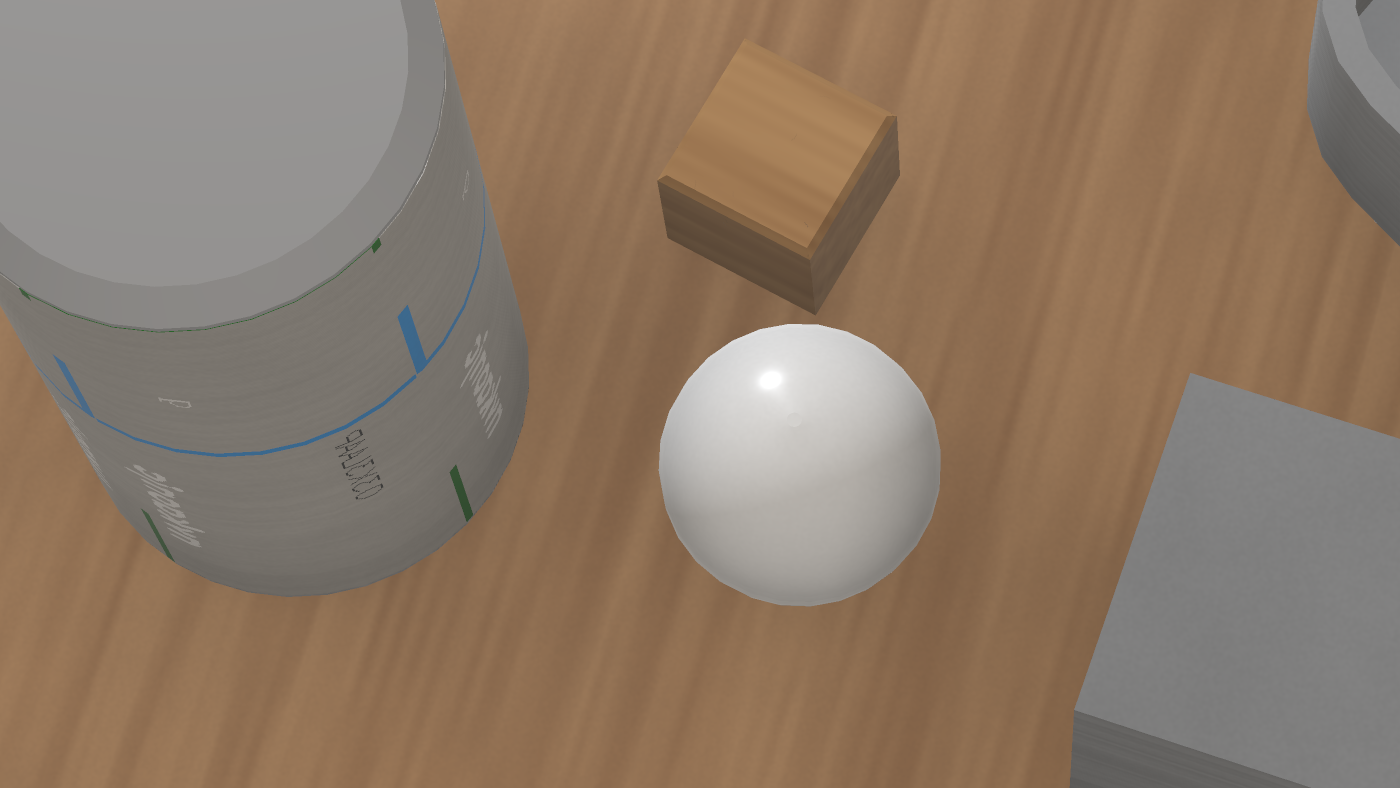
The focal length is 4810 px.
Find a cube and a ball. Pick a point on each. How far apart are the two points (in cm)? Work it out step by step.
Cube: pixel (780, 176), depth ≈ 68.7 cm
Ball: pixel (800, 465), depth ≈ 65.8 cm
Gap across the image ≈ 4.1 cm
Depth gap = 68.7 - 65.8 = 2.9 cm
Straight-line distance = √(gap across the image² + depth gap²) = √(4.1² + 2.9²) = 5.0 cm
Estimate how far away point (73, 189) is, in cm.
58.8
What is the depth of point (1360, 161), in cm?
69.4
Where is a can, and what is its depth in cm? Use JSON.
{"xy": [261, 277], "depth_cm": 58.4}
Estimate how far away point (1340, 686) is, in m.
0.633
